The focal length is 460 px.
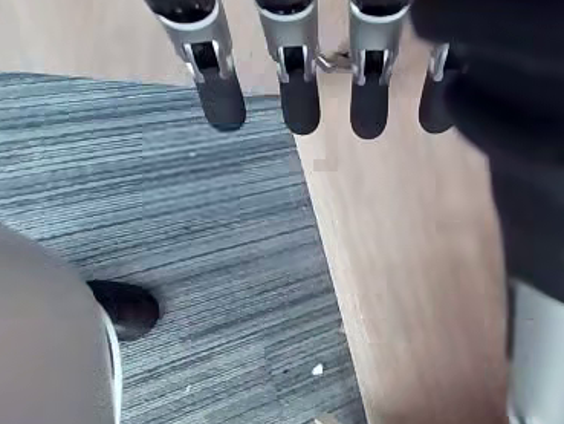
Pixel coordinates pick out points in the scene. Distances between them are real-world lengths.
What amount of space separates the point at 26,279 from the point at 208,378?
461mm

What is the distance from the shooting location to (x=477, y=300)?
2.171 ft

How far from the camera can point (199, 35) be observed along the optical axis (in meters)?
0.13

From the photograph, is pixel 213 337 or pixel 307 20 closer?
pixel 307 20

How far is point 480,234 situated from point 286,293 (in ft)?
1.01

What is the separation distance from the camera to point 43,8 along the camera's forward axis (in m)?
0.41

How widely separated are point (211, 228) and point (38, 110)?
24.1 cm

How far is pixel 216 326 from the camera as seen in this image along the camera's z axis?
622mm

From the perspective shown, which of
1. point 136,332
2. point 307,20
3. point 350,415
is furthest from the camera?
point 350,415

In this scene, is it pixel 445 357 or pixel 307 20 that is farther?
pixel 445 357

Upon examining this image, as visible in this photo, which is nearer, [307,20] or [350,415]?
[307,20]

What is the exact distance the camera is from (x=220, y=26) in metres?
0.13

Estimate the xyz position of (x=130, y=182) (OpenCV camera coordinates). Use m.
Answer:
(-0.185, -0.036, 0.616)

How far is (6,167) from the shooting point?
58.2 centimetres

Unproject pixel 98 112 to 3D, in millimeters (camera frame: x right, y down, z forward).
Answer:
(-222, -123, 617)

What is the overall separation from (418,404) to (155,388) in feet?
1.12

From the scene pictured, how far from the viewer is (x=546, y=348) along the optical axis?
58 mm

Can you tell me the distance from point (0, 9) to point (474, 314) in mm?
648

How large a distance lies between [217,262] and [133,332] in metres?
0.13

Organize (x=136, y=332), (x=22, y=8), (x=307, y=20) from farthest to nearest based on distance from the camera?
(x=136, y=332)
(x=22, y=8)
(x=307, y=20)

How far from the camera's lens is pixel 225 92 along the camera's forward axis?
0.535ft

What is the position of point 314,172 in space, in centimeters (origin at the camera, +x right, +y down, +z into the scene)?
(4.7, -5.6, 64.9)

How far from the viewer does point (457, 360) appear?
643mm
